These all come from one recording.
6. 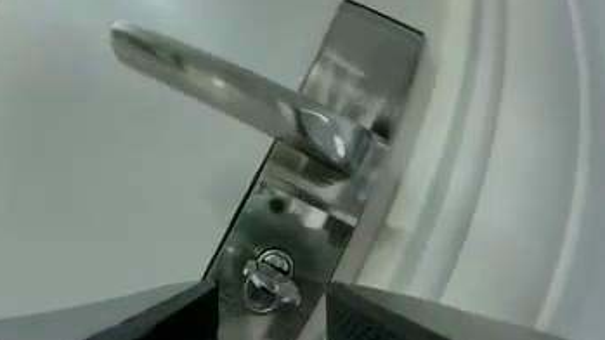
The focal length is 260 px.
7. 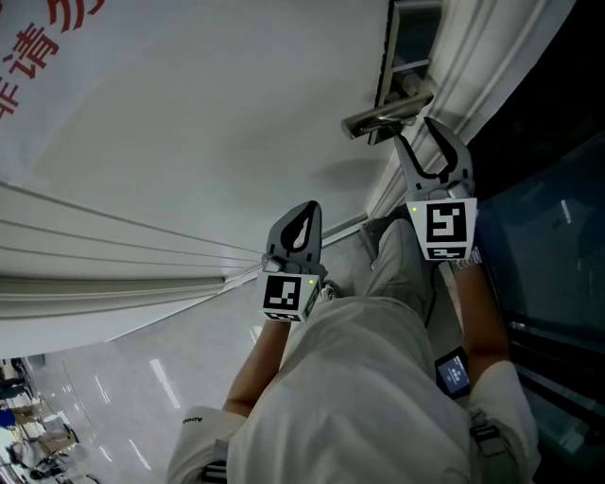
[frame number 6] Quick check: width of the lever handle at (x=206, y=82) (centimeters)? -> 2.0 cm.
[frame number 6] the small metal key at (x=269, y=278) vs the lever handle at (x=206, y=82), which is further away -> The small metal key.
